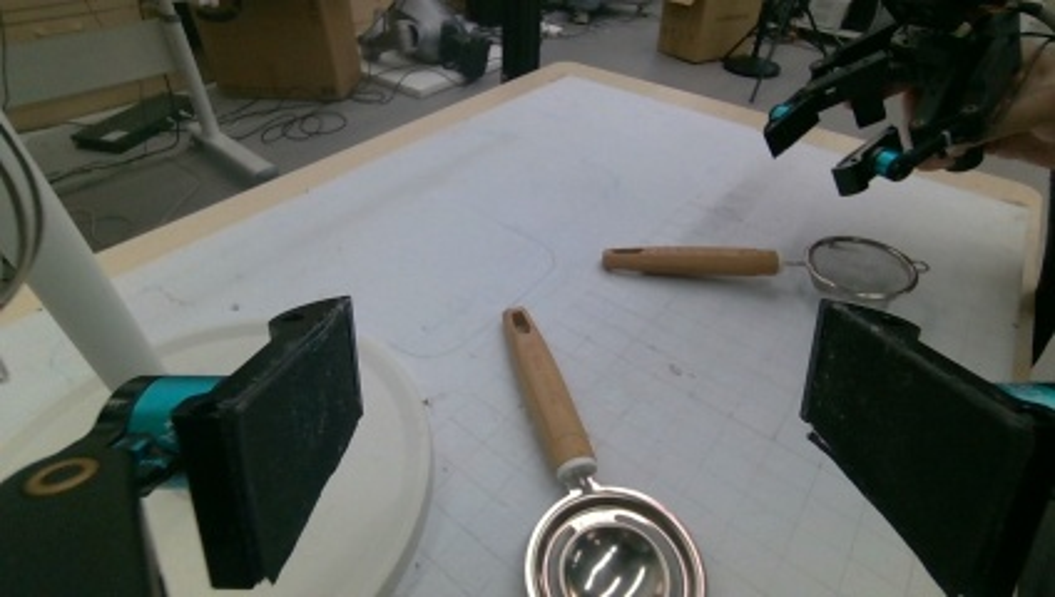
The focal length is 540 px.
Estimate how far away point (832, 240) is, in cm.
40.3
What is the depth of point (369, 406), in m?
0.28
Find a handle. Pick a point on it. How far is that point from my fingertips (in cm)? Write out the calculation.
Where the fingertips would meet: at (574, 333), depth ≈ 11.4 cm
Handle: at (548, 399), depth ≈ 28.0 cm
Ahead = object depth − fingertip depth = 28.0 − 11.4 = 16.6 cm
Right of the fingertips ≈ 0.1 cm
Down from the fingertips ≈ 4.5 cm
Total distance = √(ahead² + right² + down²) = √(16.6² + 0.1² + 4.5²) = 17.2 cm
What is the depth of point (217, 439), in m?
0.06
